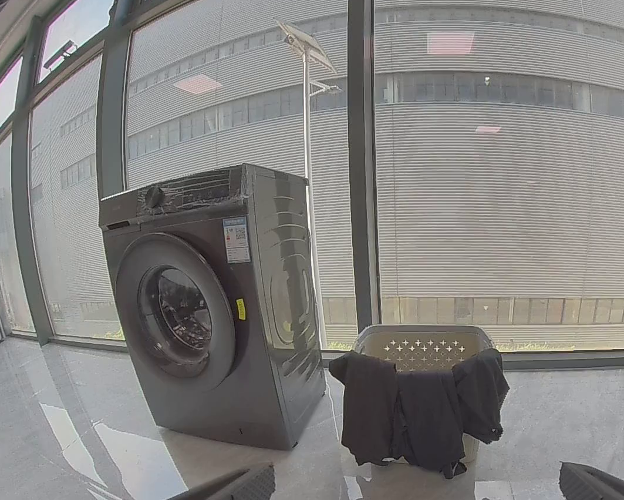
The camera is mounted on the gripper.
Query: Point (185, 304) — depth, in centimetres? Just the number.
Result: 99.9
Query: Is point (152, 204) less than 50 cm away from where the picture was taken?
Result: nope
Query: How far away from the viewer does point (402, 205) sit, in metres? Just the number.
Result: 1.276
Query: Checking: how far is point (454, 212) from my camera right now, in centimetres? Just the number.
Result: 119.9
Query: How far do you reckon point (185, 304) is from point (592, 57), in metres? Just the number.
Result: 1.878
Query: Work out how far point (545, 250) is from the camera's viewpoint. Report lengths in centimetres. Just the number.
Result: 106.5
